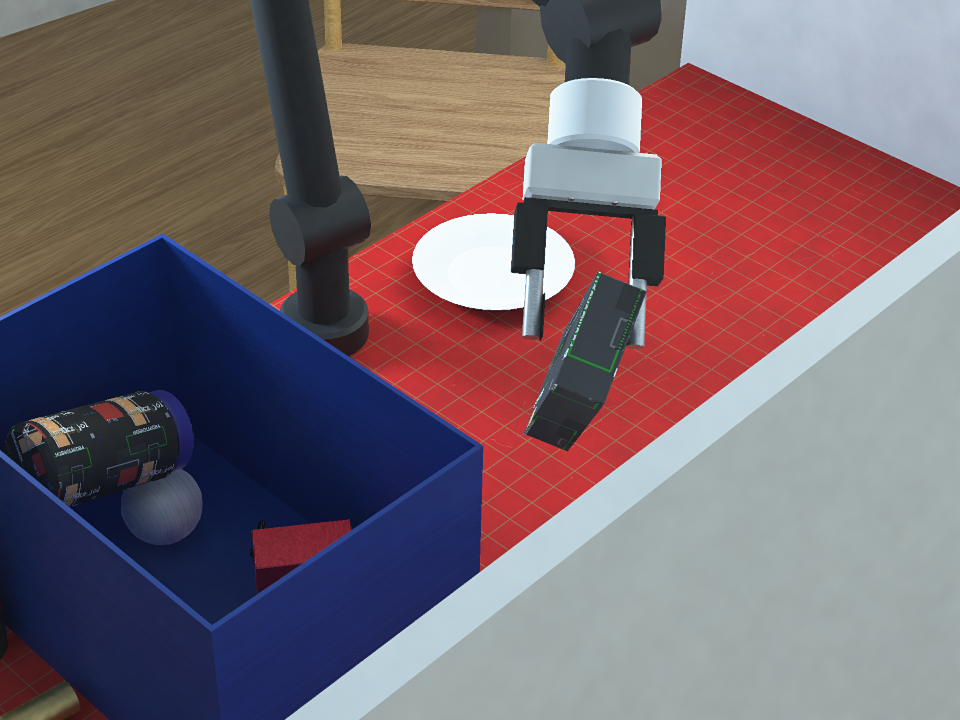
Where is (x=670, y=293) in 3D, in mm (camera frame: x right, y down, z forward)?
(196, -68, 1850)

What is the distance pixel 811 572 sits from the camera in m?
0.980

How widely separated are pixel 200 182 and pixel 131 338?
204.7 centimetres

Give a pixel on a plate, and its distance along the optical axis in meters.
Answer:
(482,262), 1.878 meters

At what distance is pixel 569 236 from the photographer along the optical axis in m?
1.925

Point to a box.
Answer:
(585,361)

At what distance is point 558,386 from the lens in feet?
4.176

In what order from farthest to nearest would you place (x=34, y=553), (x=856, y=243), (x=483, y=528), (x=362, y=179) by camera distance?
(x=362, y=179) > (x=856, y=243) > (x=483, y=528) > (x=34, y=553)

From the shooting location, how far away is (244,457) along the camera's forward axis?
63.37 inches

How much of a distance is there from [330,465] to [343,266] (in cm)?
27.3

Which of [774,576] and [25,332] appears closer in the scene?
[774,576]

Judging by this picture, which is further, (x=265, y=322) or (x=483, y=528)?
(x=483, y=528)

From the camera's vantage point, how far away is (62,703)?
139.2 cm

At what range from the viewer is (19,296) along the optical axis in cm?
326.9

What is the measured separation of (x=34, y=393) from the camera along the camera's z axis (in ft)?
4.942

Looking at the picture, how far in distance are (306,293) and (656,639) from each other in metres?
0.920

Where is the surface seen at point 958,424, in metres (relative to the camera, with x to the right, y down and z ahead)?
(0.280, 0.038, 1.052)

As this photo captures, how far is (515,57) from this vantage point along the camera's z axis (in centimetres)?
305.9

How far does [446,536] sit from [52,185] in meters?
2.385
